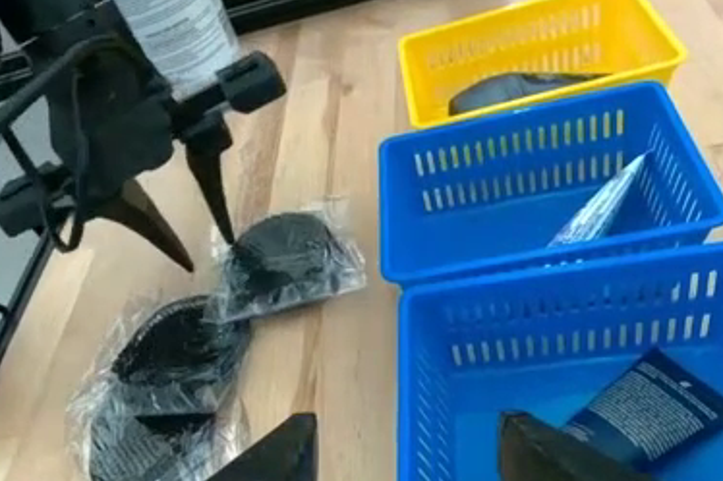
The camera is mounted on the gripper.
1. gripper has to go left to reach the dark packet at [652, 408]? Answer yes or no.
no
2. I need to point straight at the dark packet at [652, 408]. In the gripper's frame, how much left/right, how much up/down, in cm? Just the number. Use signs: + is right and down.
(11.9, 6.7)
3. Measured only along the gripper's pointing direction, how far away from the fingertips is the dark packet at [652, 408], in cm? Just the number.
13.8
